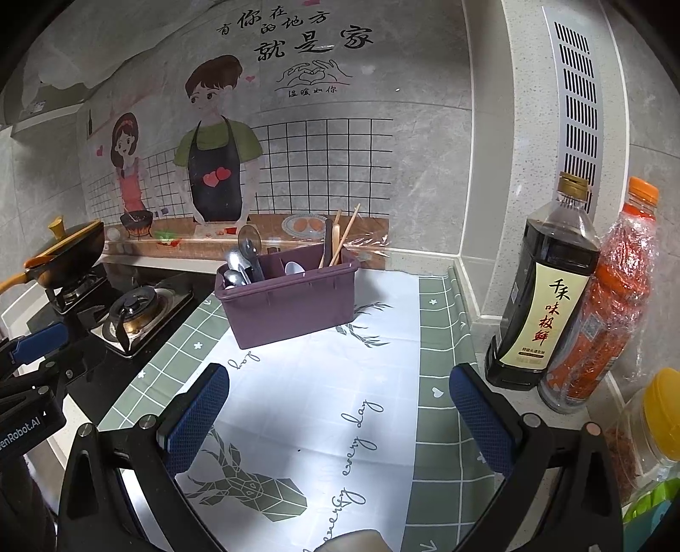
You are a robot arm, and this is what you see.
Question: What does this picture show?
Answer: A kitchen counter with a purple bin of utensils, bottles on the right, a gas stove on the left and a robot's grippers in front.

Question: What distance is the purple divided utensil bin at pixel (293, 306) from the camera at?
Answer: Somewhere near 35.2 cm.

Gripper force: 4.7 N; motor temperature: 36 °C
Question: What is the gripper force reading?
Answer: The gripper force is 4.7 N.

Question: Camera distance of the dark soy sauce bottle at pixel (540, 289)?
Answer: The camera is 20.5 cm from the dark soy sauce bottle at pixel (540, 289).

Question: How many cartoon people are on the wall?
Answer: Two

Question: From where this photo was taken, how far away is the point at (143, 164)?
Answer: The camera is 53.9 cm from the point at (143, 164).

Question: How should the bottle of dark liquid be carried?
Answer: Upright, with a firm grip

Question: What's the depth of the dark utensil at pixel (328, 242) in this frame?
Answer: The dark utensil at pixel (328, 242) sits about 40.2 cm away.

